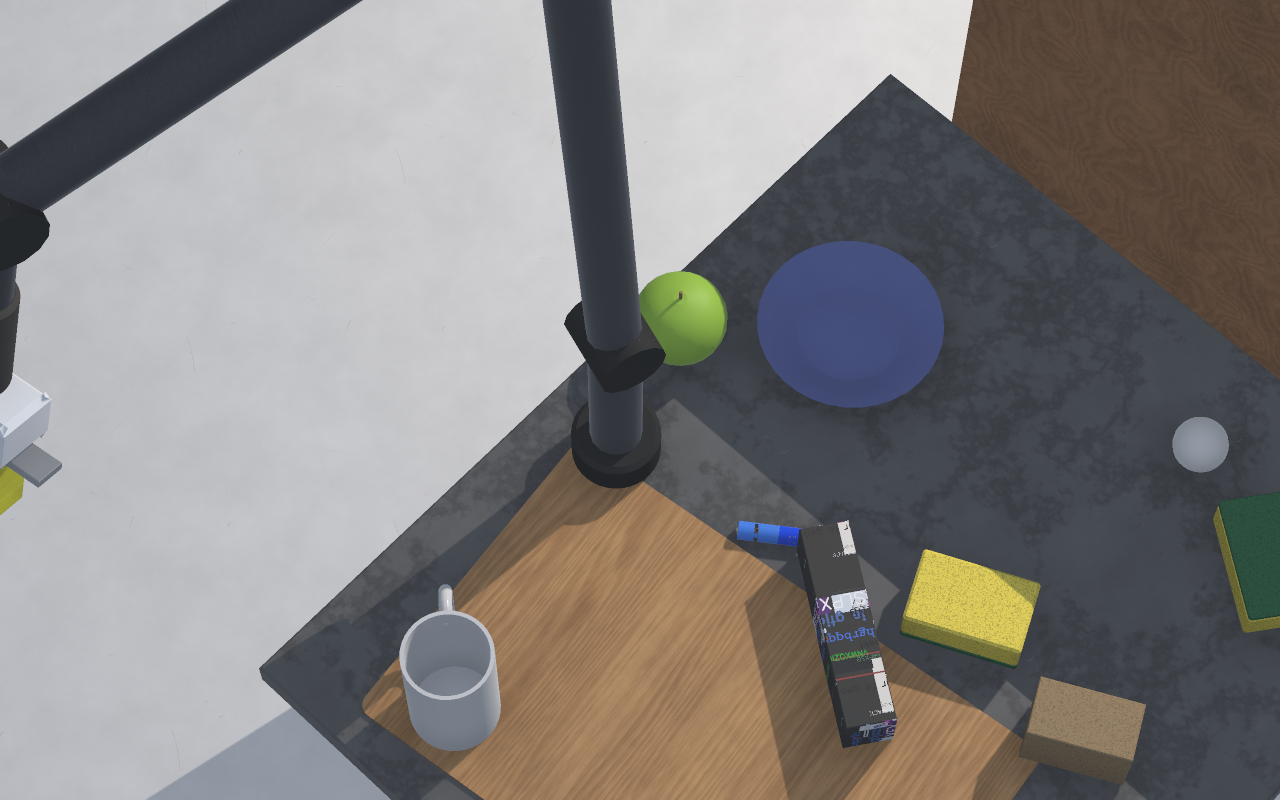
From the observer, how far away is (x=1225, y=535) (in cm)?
239.9

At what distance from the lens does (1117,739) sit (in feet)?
7.528

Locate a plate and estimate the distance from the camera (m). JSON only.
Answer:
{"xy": [850, 324], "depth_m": 2.499}

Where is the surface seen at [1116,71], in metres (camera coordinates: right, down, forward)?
(0.389, -0.268, 2.589)

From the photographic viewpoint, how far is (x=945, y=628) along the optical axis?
2.355 metres

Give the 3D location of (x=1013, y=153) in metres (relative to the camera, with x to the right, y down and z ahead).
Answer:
(0.332, -0.219, 2.817)

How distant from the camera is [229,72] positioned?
1.747m

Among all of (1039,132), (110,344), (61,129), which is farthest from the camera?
(110,344)

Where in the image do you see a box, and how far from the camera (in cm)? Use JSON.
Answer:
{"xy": [846, 634], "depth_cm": 234.1}

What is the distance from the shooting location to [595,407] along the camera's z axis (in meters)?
2.354

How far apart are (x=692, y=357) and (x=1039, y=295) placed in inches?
11.36

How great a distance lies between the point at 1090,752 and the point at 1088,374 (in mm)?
335

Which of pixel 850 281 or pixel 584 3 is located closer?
pixel 584 3

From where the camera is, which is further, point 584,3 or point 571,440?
point 571,440

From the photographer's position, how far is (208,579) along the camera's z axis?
308.5 cm

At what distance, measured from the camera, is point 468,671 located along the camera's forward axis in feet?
7.776

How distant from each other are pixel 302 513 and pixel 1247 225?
1.007 m

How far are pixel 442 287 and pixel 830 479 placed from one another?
0.870m

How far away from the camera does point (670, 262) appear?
3.236 meters
